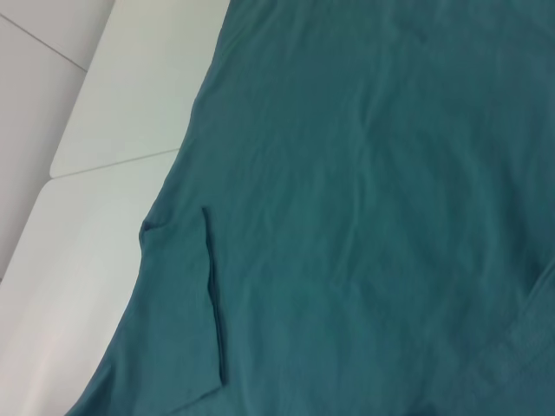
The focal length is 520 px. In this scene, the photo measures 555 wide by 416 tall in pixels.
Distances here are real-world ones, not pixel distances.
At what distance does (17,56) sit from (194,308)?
614 mm

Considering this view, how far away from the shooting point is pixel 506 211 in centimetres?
32.4

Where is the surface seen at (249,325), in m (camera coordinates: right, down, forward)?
(-0.027, 0.093, 0.424)

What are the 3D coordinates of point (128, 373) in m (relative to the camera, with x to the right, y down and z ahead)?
(-0.142, 0.150, 0.488)

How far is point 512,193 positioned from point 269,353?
0.21 m

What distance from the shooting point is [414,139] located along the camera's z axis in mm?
393

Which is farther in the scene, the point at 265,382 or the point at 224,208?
the point at 224,208

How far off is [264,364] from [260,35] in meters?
0.37

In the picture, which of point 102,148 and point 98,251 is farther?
point 102,148

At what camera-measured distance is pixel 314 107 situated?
0.48 metres

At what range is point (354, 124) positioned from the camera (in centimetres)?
44.1

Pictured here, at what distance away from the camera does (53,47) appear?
2.941ft

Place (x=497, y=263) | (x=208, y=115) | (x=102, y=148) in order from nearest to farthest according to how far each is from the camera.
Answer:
(x=497, y=263)
(x=208, y=115)
(x=102, y=148)

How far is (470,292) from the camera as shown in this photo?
0.32 meters

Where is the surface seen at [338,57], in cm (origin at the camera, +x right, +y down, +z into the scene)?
(5.2, -14.3, 49.2)

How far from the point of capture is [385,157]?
1.324 feet

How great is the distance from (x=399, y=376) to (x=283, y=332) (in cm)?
10.3

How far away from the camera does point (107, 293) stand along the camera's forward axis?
1.919 ft

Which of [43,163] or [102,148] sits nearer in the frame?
[102,148]

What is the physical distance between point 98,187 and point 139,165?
0.09 metres

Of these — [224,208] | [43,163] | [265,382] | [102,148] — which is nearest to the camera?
[265,382]

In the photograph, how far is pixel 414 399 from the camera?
0.31 metres

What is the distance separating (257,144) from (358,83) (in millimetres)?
117
